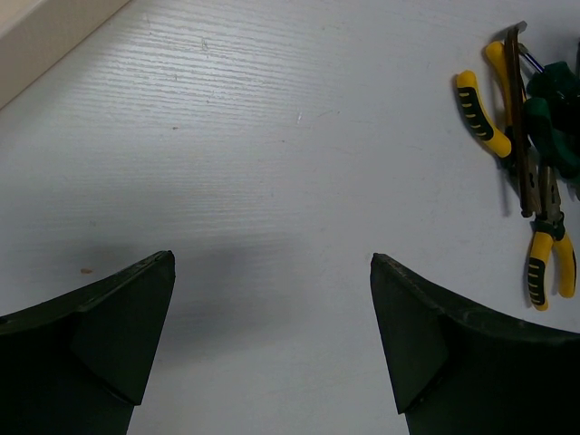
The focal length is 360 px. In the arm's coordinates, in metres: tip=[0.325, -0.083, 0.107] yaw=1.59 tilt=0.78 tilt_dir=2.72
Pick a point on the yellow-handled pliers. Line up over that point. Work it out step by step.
Yellow-handled pliers: at (550, 233)
Spot straight below the gripper: (220, 221)
Offset right in the picture: about 0.316 m
Offset up in the picture: about -0.033 m
Picture right, in the arm's axes = (cos(yaw), sin(yaw)) = (cos(1.59), sin(1.59)) = (-0.019, 1.000)
Picture up, in the arm's axes = (-sin(yaw), cos(yaw)) = (-1.000, -0.019)
Move = offset right * picture right + offset up * picture up = 0.316 * (-0.019, 1.000) + (-0.033) * (-1.000, -0.019) = (0.027, 0.317) m
New position = tip + move = (0.325, -0.083) + (0.027, 0.317) = (0.352, 0.234) m
Length of the move = sqrt(0.027^2 + 0.317^2) = 0.318 m
Lined up to begin with (within 0.02 m)? 0.318 >= 0.02, so no
